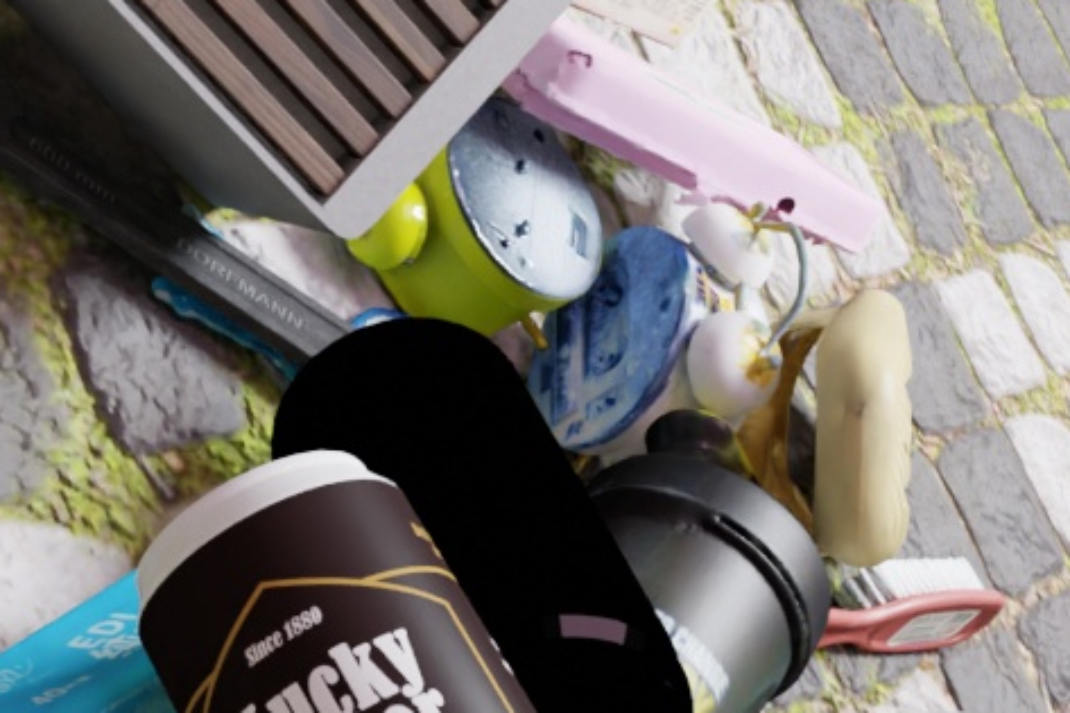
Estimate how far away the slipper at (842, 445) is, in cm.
80.5
